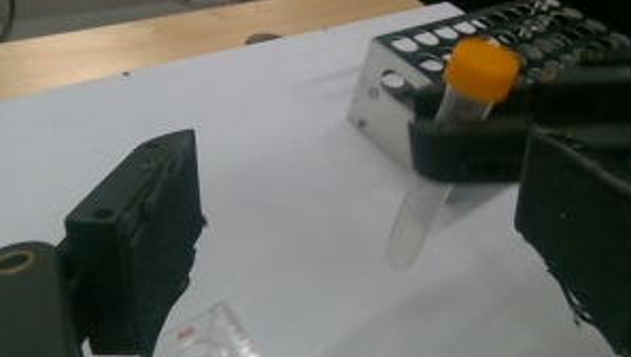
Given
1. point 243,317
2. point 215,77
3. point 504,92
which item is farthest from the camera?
point 215,77

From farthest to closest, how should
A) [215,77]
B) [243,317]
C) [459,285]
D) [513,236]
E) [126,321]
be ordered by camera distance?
[215,77] → [513,236] → [459,285] → [243,317] → [126,321]

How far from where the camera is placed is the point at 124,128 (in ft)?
1.011

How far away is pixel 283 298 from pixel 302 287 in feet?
0.042

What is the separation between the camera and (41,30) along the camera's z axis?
1.463 m

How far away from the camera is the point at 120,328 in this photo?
0.235ft

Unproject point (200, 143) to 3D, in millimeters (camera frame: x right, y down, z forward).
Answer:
(-79, -24, 314)

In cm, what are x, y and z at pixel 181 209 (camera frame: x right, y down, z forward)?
(-2.5, 0.6, 8.7)

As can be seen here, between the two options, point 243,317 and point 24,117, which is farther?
point 24,117

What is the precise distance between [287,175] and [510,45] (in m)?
0.195

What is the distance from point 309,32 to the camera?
0.483 metres

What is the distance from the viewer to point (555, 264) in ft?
0.292

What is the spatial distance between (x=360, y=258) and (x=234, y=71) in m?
0.193

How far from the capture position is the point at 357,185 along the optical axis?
0.317m

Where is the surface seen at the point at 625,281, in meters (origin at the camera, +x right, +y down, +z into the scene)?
(0.047, 0.016, 0.072)

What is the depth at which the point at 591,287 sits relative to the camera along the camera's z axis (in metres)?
0.080

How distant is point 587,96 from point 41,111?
31.4 centimetres

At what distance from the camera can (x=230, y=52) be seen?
39.4 cm

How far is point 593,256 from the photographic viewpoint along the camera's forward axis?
78mm

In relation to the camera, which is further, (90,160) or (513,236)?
(513,236)

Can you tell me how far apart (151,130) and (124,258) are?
0.866 ft

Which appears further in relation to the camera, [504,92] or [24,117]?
[24,117]

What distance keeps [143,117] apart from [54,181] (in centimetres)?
7.5
